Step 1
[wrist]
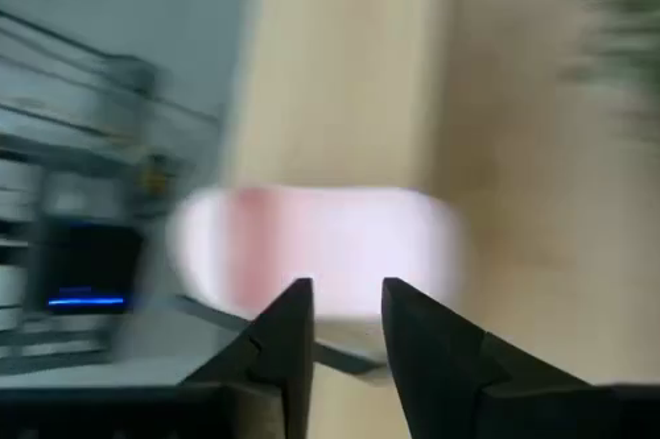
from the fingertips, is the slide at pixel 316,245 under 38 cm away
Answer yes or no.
yes

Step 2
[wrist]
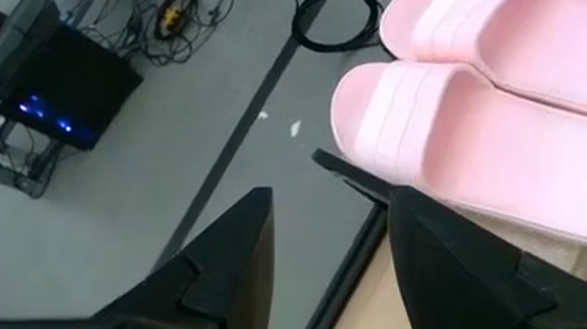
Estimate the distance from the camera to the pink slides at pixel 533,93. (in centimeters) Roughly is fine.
35 cm

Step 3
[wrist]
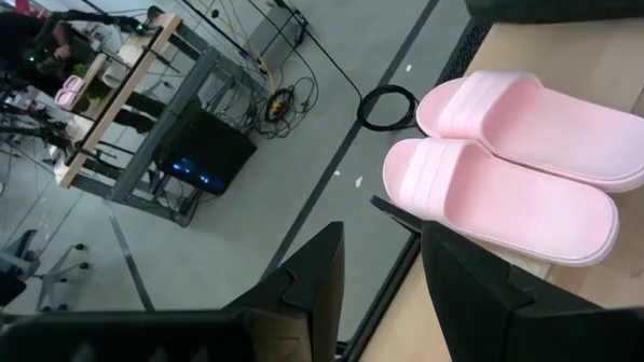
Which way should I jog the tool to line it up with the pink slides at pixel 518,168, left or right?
right

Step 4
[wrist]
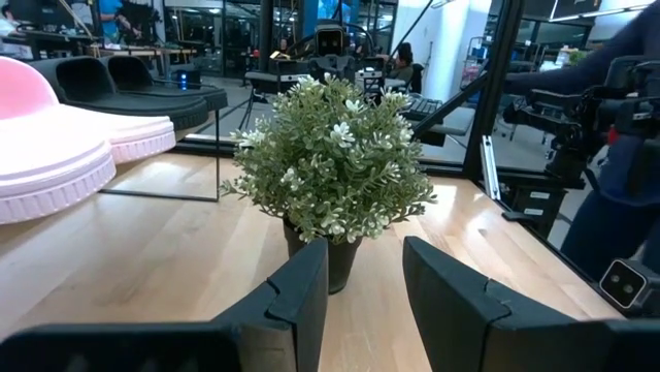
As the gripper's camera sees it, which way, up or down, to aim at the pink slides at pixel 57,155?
up

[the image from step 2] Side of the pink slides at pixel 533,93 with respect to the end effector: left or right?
right

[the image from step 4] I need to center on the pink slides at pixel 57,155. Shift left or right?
left

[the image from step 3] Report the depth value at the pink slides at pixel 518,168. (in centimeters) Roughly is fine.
35 cm

